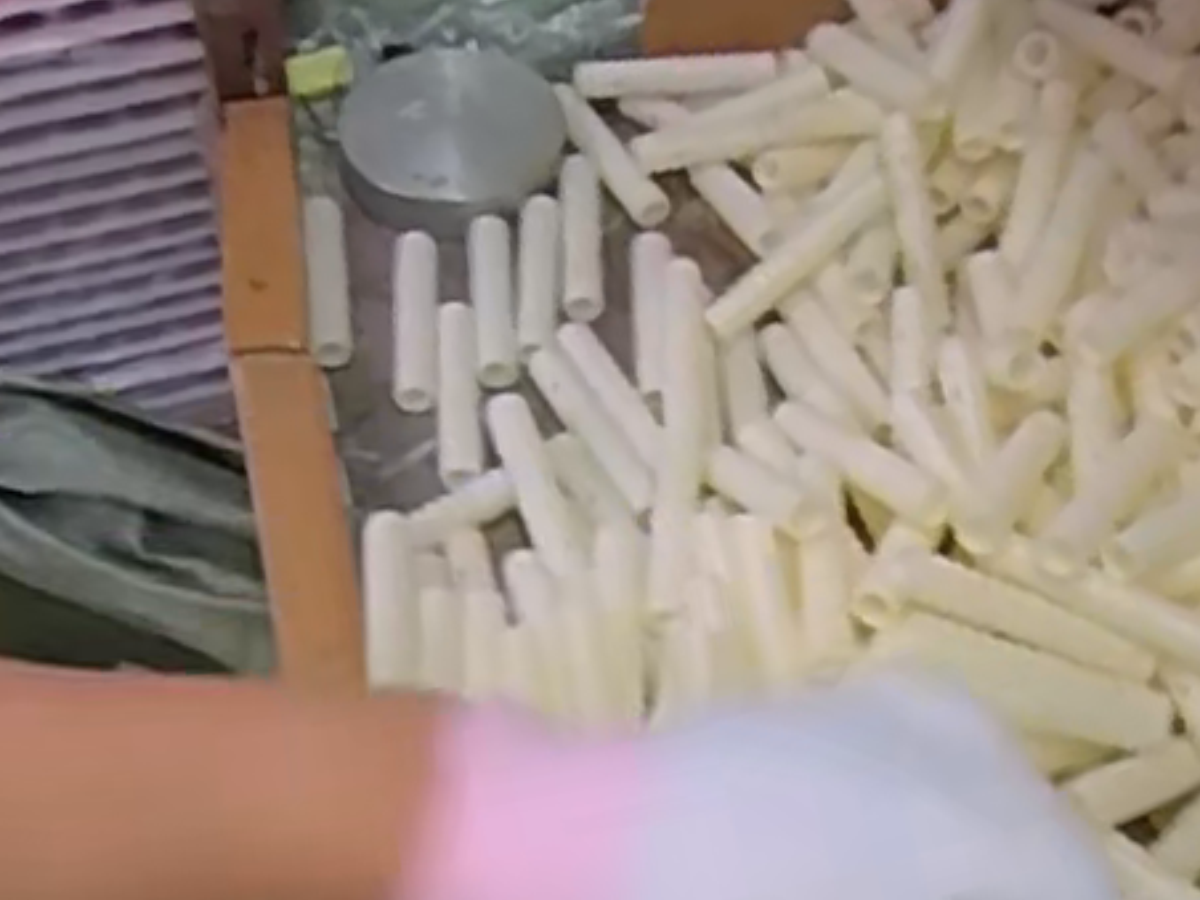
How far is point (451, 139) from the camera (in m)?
0.65
